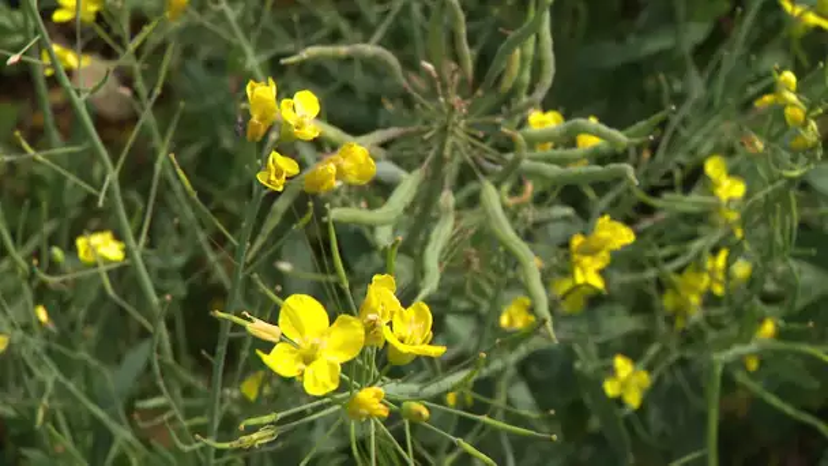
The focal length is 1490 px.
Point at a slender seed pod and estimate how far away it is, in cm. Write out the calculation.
Pixel: (518, 252)
Edges: (482, 181), (556, 339)
Apparent span = √((556 - 482)² + (339 - 181)²) = 174 px
True span ≈ 4.0 cm
Depth = focal length × true span / apparent span = 1490 × 4.0 / 174 = 34.3 cm
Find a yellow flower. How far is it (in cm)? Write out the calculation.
Pixel: (313, 345)
Edges: (303, 294), (326, 393)
Apparent span = √((326 - 303)² + (393 - 294)²) = 102 px
True span ≈ 1.9 cm
Depth = focal length × true span / apparent span = 1490 × 1.9 / 102 = 27.8 cm
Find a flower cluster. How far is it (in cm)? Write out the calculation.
Pixel: (345, 338)
Edges: (258, 352), (429, 324)
Apparent span = √((429 - 258)² + (352 - 324)²) = 173 px
True span ≈ 3.3 cm
Depth = focal length × true span / apparent span = 1490 × 3.3 / 173 = 28.4 cm
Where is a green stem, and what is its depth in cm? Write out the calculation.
Pixel: (228, 324)
Edges: (206, 463), (255, 185)
Apparent span = √((255 - 206)² + (463 - 185)²) = 282 px
True span ≈ 5.9 cm
Depth = focal length × true span / apparent span = 1490 × 5.9 / 282 = 31.2 cm
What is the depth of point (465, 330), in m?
0.40
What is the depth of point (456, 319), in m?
0.41
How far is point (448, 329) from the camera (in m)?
0.40
